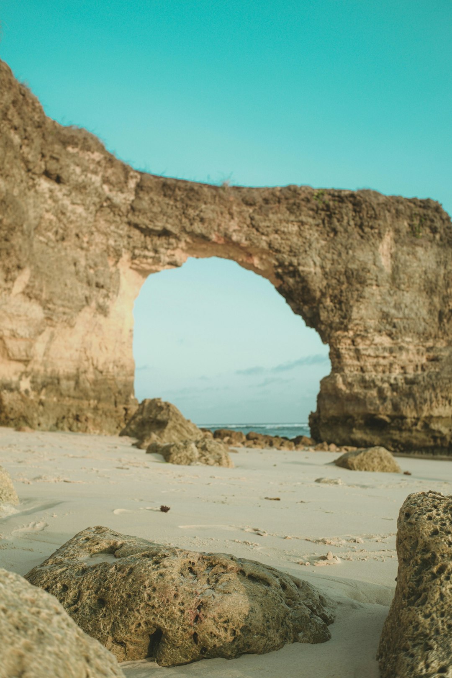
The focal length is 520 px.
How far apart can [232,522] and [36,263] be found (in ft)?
29.7

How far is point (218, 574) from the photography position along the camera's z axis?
6.84ft

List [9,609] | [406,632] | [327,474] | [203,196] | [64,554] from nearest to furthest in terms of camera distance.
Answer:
[9,609] → [406,632] → [64,554] → [327,474] → [203,196]

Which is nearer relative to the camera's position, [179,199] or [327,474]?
[327,474]

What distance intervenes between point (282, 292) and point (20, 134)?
304 inches

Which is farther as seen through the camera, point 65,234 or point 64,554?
point 65,234

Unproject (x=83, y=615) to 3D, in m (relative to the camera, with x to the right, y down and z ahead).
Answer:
(-0.53, 1.03, 1.94)

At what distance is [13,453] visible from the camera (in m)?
6.59

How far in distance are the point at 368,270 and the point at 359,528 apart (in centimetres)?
1144

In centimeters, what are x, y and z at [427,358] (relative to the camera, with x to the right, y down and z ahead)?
(545, 51, 1408)

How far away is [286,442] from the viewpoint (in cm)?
1326

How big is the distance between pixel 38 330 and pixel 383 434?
8.82 m

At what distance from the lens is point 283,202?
14.2 m

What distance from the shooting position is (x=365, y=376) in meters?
13.9

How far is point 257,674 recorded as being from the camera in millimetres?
1758

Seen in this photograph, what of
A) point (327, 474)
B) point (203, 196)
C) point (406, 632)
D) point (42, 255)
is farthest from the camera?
point (203, 196)

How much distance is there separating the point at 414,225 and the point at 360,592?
14.2 m

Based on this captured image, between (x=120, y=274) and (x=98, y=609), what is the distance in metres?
11.7

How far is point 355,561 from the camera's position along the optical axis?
2996 mm

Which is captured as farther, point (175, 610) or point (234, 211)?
point (234, 211)

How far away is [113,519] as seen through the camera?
3.49m

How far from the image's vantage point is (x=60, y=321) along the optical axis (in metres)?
11.7

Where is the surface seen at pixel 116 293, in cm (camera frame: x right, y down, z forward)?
(-273, -114, 1297)
